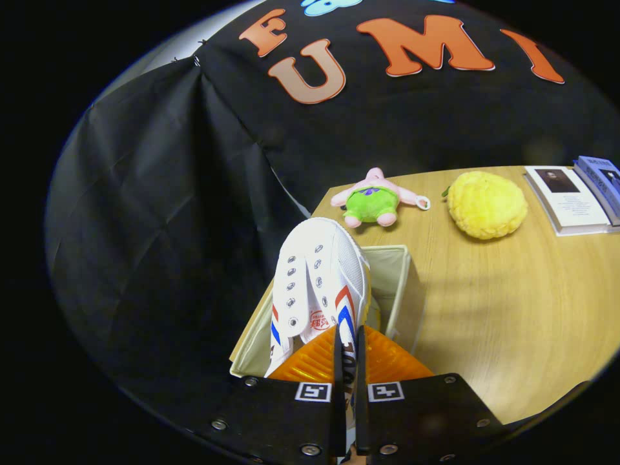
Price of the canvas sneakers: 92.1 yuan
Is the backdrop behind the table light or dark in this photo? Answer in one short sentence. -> The backdrop is dark.
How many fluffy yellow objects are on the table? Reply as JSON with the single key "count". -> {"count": 1}
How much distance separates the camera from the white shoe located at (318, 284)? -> I'd estimate 15.0 centimeters.
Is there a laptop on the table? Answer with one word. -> No
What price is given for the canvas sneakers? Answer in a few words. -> 92.1 yuan
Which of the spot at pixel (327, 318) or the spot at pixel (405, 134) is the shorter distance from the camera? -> The closer one is the spot at pixel (327, 318).
